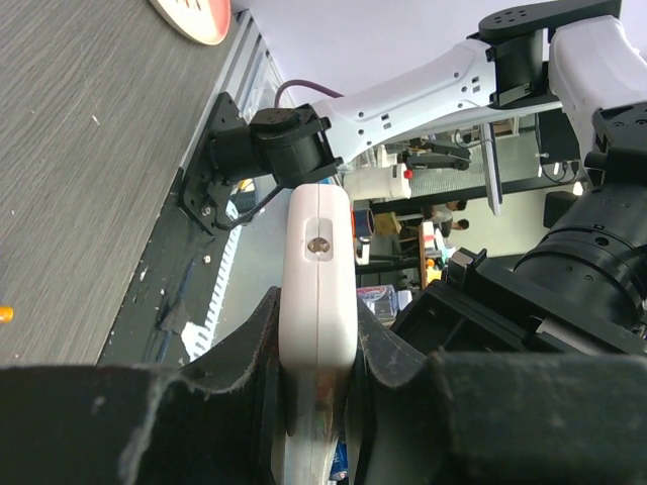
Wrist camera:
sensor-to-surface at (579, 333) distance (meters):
0.153
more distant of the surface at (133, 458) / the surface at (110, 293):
surface at (110, 293)
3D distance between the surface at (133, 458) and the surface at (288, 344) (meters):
0.054
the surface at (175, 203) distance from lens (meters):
0.412
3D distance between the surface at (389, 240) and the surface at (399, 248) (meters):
0.122
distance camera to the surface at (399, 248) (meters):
3.942
